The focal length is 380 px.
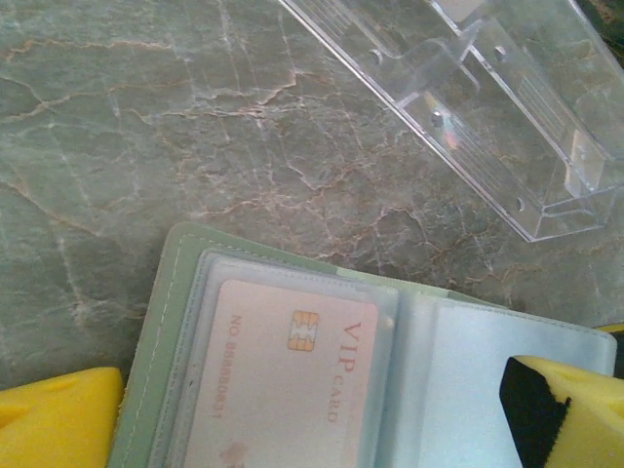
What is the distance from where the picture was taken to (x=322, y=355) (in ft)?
0.37

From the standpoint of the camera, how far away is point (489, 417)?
5.06 inches

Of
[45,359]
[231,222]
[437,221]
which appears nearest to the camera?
[45,359]

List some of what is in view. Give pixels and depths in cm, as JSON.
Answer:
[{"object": "holder", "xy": [166, 322], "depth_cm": 10.1}]

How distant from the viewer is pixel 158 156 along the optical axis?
11.1 cm

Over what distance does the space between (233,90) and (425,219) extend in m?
0.09

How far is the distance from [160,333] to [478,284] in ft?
0.43

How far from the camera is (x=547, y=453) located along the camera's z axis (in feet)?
0.25

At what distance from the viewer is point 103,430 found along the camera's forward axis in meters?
0.09

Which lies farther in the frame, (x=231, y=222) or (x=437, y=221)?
(x=437, y=221)

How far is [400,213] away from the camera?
0.15 meters

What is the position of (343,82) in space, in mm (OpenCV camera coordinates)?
(14, -57, 144)

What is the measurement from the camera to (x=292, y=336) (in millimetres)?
108

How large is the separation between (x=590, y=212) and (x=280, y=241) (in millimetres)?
193

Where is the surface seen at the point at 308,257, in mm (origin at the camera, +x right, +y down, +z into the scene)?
(0, 8, 130)

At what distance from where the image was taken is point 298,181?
0.13 m

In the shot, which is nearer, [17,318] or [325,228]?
[17,318]

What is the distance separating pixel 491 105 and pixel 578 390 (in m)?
0.15
